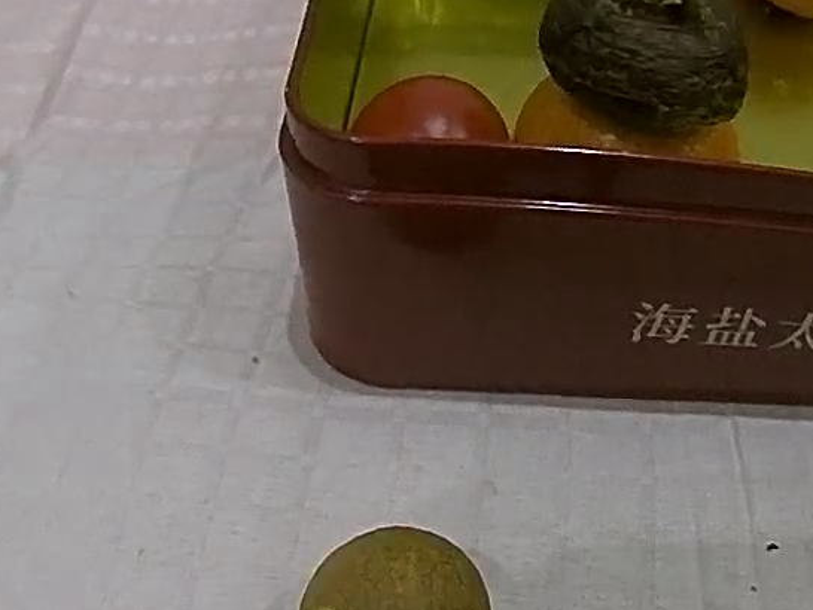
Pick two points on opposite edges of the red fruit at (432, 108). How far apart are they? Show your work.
Actual size ≈ 2.4 cm
Opposite edges: (365, 107), (498, 109)
Size in the image = √((498 − 365)² + (109 − 107)²) = 133 px
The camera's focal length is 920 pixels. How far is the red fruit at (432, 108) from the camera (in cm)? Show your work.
Depth = focal length × actual size / size in the image = 920 × 2.4 / 133 = 16.6 cm
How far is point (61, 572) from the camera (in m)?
0.134
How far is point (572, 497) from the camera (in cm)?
14.4
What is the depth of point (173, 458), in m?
0.147
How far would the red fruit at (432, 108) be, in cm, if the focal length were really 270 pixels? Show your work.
Depth = focal length × actual size / size in the image = 270 × 2.4 / 133 = 4.9 cm
